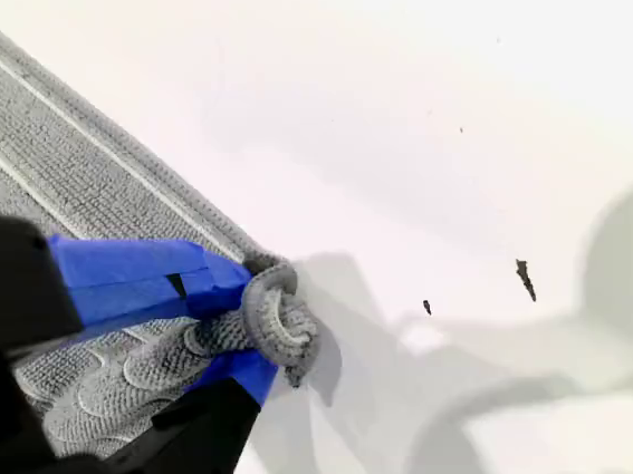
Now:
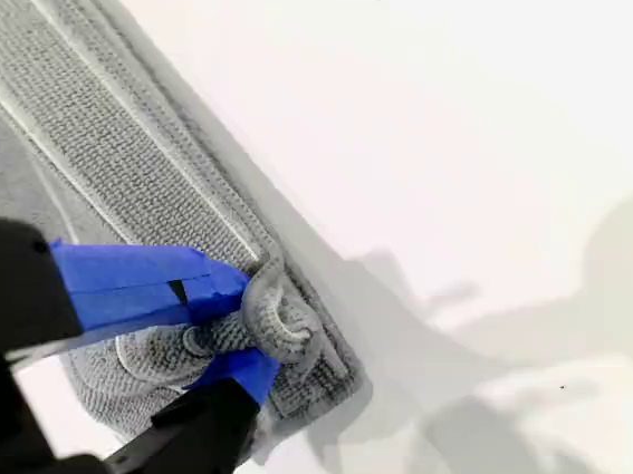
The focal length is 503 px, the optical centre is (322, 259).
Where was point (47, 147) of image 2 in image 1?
out of view
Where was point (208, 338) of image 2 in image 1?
moved
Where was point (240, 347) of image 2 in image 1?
moved
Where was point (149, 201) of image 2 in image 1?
out of view
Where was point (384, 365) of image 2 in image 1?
out of view
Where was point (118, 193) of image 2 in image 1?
out of view
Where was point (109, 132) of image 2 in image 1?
out of view
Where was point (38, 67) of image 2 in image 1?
out of view
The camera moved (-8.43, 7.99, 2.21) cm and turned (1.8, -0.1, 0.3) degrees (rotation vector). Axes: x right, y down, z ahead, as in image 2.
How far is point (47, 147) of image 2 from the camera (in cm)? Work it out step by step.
Match in image 1: out of view, so can't triangulate
Estimated depth ≈ 14.5 cm
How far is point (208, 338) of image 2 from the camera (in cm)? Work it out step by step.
Match in image 1: it moved, so can't triangulate
Estimated depth ≈ 13.2 cm
